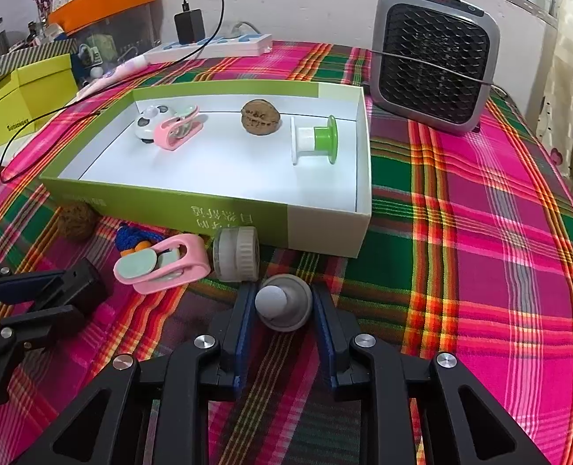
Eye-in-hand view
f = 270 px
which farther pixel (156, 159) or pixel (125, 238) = pixel (156, 159)
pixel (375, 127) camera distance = 22 cm
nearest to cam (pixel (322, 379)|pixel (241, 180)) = pixel (322, 379)
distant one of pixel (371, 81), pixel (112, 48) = pixel (112, 48)
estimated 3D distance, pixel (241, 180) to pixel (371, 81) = 16 cm
